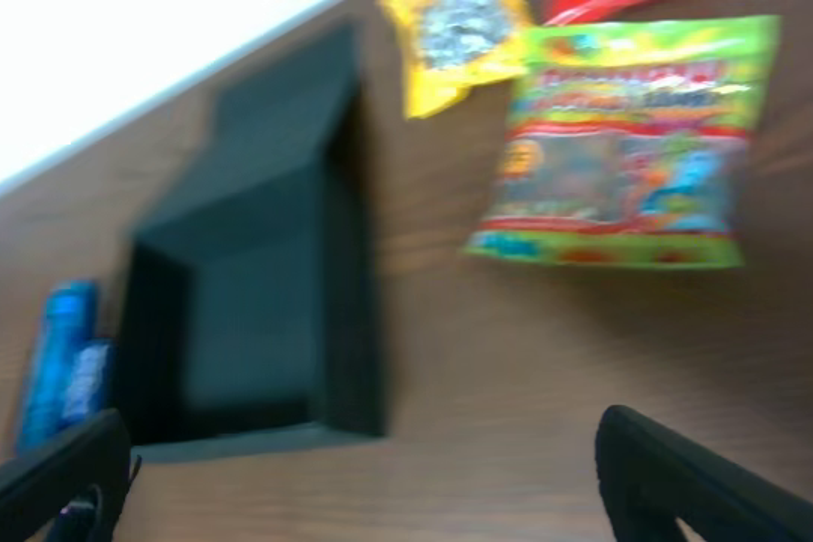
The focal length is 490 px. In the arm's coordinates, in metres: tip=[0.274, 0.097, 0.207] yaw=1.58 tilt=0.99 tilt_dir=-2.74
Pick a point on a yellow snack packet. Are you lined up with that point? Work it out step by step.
Yellow snack packet: at (461, 36)
Going straight down, the gripper lands at: (557, 485)
Error right in the image: about -0.012 m
Error up in the image: about 0.323 m
Image right, in the arm's axes = (cos(yaw), sin(yaw)) = (cos(1.58), sin(1.58)) = (-0.009, 1.000)
Image up, in the arm's axes = (-sin(yaw), cos(yaw)) = (-1.000, -0.009)
Move = error right * image right + error up * image up = -0.012 * (-0.009, 1.000) + 0.323 * (-1.000, -0.009) = (-0.323, -0.015) m
Goal = tip + move = (0.274, 0.097) + (-0.323, -0.015) = (-0.049, 0.082) m
Length of the move = sqrt((-0.323)^2 + (-0.015)^2) = 0.323 m
Lined up (within 0.02 m)? 0.323 >= 0.02, so no
